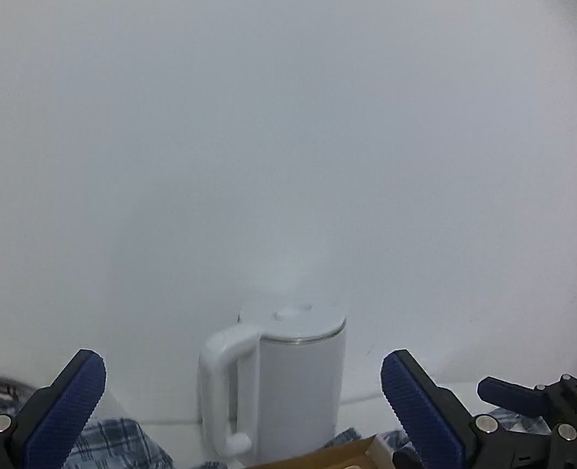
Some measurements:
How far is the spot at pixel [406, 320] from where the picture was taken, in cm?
53.1

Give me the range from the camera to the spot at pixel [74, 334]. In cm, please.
38.5

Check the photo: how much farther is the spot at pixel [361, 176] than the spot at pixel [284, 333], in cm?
12.3

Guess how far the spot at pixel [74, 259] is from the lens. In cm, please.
37.1

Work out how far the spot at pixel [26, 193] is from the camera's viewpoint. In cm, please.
33.6

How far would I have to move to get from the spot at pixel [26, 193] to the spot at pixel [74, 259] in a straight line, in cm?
11.4

